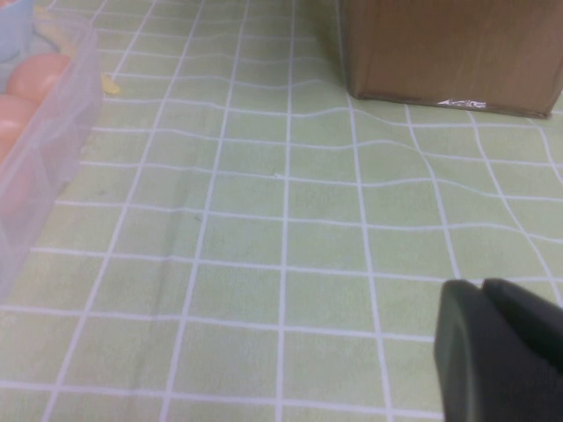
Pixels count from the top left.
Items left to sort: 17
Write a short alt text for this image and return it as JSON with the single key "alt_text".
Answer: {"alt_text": "Green gridded surface with a translucent container of reddish-pink round objects, a brown box-like object, and a dark gripper part at the edge"}
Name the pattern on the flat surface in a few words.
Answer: A grid of white lines
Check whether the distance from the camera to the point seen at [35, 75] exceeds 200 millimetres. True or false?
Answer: True.
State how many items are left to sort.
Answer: 17 items
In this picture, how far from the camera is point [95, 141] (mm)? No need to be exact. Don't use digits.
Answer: Three hundred seventy-five millimetres.
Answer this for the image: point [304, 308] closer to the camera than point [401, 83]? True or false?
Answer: True.
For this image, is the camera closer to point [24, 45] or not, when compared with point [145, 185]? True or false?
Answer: False.
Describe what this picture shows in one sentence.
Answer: A pale green surface with a grid of white lines has a translucent container of rounded reddish-pink objects at the left, a brown box-like object at the top right, and a dark gripper part at the lower right.
